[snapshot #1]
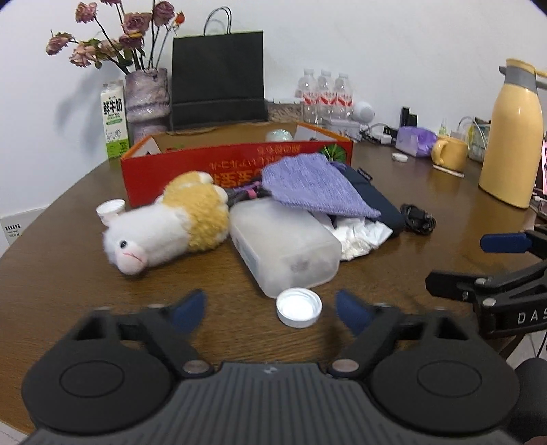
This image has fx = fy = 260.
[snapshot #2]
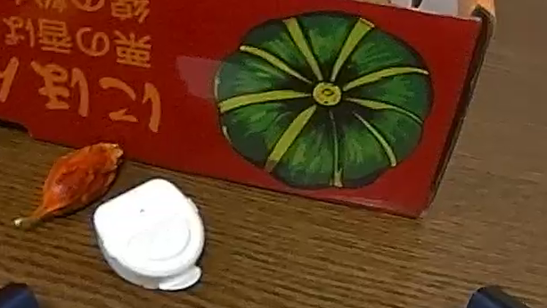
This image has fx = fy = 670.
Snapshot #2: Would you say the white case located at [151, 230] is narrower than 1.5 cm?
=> No
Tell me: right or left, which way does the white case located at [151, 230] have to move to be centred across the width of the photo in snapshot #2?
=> right
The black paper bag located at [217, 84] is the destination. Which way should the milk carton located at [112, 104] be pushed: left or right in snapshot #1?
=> right
